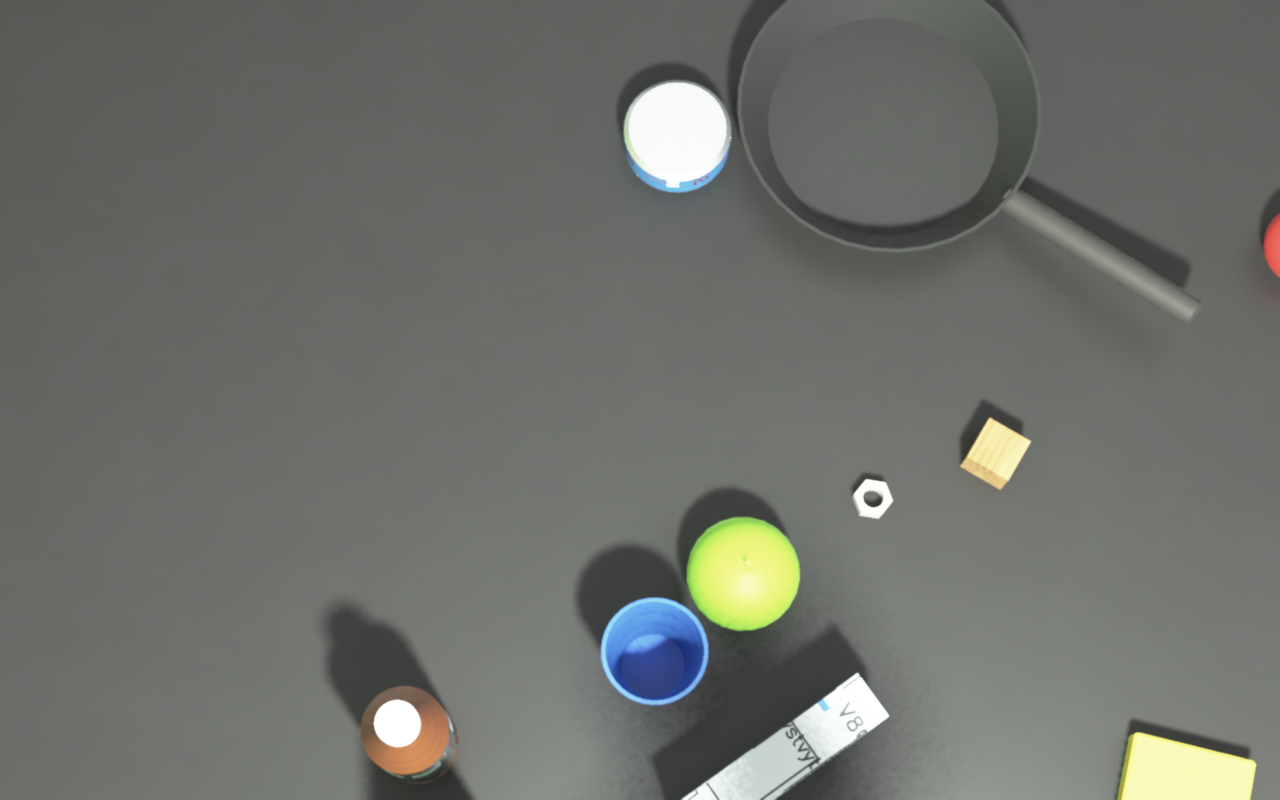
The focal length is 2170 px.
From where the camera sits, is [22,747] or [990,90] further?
[990,90]

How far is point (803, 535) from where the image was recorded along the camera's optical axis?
1.673 m

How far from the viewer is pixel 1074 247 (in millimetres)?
1675

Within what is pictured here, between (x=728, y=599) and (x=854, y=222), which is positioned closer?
(x=728, y=599)

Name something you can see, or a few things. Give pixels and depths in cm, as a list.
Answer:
- cup [654,651]: 164.6 cm
- pan [909,130]: 174.8 cm

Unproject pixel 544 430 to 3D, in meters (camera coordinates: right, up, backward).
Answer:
(-0.074, -0.024, -1.690)

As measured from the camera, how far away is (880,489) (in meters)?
1.668

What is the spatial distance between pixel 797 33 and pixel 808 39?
1.5 cm

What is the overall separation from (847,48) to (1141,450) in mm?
400

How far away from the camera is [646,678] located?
164.1 centimetres

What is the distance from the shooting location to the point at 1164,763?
160.6 centimetres

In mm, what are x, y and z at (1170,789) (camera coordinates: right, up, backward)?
(391, -287, -1602)

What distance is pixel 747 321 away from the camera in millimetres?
1713

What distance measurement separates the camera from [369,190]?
68.32 inches

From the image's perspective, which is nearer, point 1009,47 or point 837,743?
point 837,743

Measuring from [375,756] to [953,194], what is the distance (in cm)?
64.0

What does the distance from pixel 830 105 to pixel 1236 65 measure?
0.334m

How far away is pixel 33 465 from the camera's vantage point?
1.680 m
